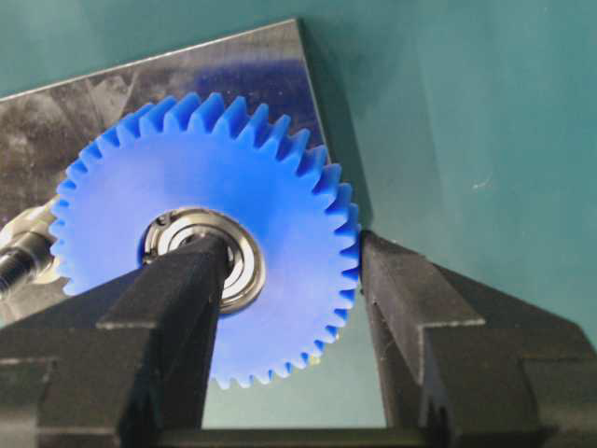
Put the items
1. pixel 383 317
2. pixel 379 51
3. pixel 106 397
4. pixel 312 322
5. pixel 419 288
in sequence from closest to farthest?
1. pixel 106 397
2. pixel 419 288
3. pixel 383 317
4. pixel 312 322
5. pixel 379 51

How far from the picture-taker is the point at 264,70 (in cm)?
21.2

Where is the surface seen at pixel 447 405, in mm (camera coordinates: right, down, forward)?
(21, 24, 83)

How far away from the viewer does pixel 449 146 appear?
9.35 inches

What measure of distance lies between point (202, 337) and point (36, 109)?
0.451 ft

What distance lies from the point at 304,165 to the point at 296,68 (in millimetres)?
77

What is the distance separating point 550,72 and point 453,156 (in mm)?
46

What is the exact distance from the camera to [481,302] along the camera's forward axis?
0.100 m

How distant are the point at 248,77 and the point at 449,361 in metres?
0.153

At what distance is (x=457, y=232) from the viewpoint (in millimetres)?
251

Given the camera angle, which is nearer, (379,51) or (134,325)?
(134,325)

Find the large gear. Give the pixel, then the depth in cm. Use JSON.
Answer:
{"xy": [270, 201], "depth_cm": 14.5}

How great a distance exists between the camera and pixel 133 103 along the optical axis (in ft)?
0.720

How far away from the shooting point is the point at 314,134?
0.218 meters

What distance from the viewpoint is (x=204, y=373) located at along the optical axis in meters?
0.132

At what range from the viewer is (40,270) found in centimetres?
20.7

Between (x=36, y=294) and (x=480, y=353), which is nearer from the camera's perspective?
(x=480, y=353)

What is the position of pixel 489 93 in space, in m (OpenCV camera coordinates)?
(0.073, -0.053, 0.229)
